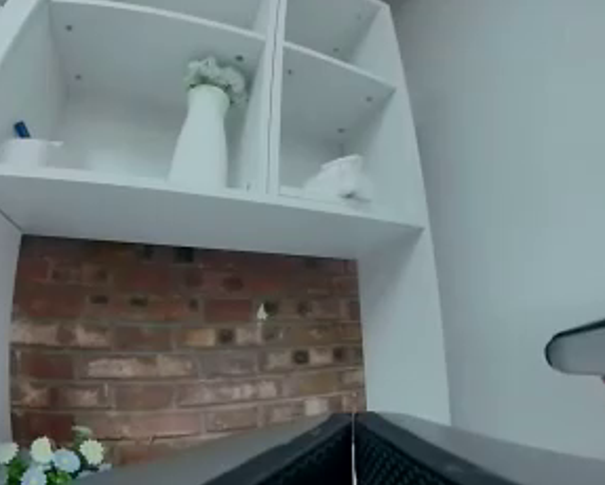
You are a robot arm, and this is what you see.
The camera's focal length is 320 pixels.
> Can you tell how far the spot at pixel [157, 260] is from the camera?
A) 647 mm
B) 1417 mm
A
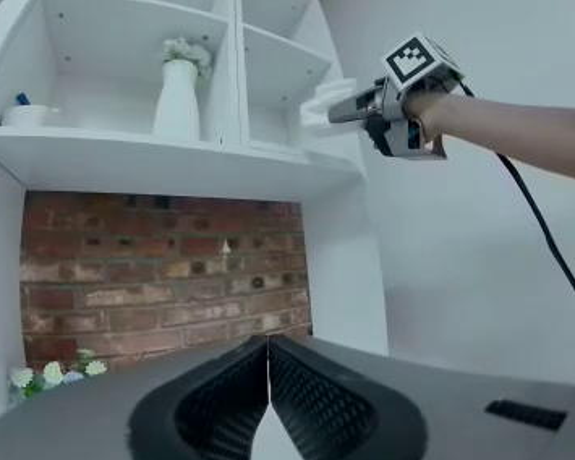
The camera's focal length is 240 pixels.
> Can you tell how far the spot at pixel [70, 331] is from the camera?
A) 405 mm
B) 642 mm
A
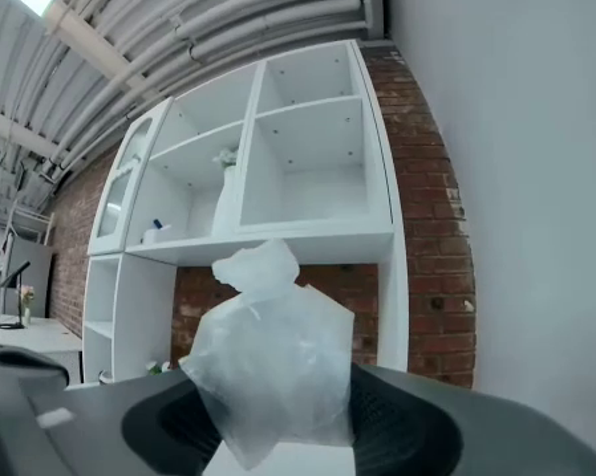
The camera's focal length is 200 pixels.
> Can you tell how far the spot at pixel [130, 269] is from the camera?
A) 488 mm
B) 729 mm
A
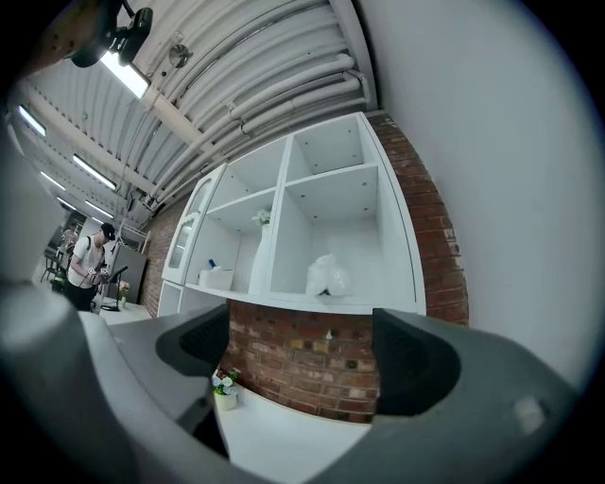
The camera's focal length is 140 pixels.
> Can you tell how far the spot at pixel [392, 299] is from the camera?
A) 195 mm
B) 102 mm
A
